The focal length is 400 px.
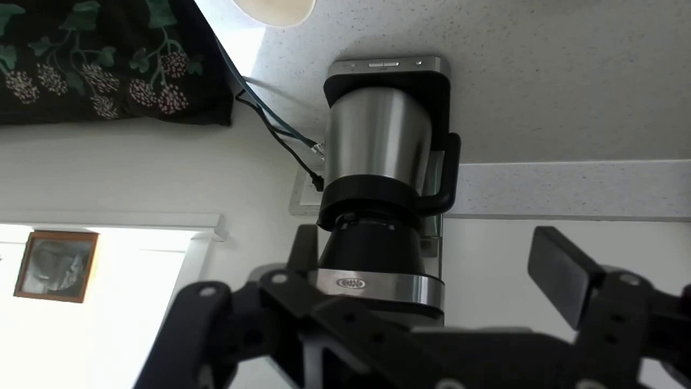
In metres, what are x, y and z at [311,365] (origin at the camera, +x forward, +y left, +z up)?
(0.097, 0.009, -0.042)

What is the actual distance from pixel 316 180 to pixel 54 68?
70.5 cm

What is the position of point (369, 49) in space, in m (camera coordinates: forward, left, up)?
(0.516, -0.027, 0.191)

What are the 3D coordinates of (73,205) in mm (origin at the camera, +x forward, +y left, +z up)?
(881, 611, -22)

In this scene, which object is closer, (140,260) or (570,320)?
(570,320)

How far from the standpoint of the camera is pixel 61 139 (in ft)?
3.295

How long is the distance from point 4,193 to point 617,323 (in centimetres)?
123.2

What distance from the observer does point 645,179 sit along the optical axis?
0.648 meters

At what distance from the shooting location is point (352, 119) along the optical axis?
0.513m

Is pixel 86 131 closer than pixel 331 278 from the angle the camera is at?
No

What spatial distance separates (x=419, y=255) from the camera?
0.456m

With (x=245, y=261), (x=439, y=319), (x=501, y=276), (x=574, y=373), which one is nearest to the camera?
(x=574, y=373)

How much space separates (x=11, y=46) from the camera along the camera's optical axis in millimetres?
948

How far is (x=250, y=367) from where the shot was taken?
0.633 m

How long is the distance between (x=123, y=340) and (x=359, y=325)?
790 millimetres

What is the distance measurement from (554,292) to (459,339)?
6.8 cm

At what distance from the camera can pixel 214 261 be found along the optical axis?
740 mm

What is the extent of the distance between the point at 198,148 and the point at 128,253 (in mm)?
262

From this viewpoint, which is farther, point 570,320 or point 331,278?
point 331,278

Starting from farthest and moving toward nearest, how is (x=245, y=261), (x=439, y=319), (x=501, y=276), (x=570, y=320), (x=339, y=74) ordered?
(x=245, y=261), (x=501, y=276), (x=339, y=74), (x=439, y=319), (x=570, y=320)

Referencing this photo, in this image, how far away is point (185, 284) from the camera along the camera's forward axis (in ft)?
2.383

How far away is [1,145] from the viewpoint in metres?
1.041

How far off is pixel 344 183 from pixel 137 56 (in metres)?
0.664
